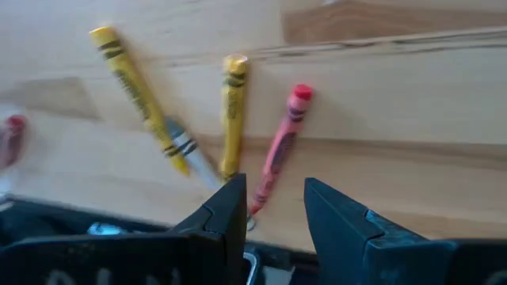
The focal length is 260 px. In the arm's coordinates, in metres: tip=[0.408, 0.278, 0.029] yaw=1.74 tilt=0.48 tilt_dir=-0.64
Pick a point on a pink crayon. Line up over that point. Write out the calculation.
Pink crayon: pixel (298, 102)
Going straight down, the gripper lands at: (299, 146)
Offset right in the picture: about -0.003 m
Offset up in the picture: about 0.027 m
Picture right, in the arm's axes = (cos(yaw), sin(yaw)) = (cos(1.74), sin(1.74)) = (-0.168, 0.986)
Picture up, in the arm's axes = (-sin(yaw), cos(yaw)) = (-0.986, -0.168)
Move = offset right * picture right + offset up * picture up = -0.003 * (-0.168, 0.986) + 0.027 * (-0.986, -0.168) = (-0.026, -0.007) m
Goal = tip + move = (0.408, 0.278) + (-0.026, -0.007) = (0.382, 0.271) m
Distance to move = sqrt((-0.026)^2 + (-0.007)^2) = 0.027 m
Lined up already (within 0.02 m)? 0.027 >= 0.02, so no
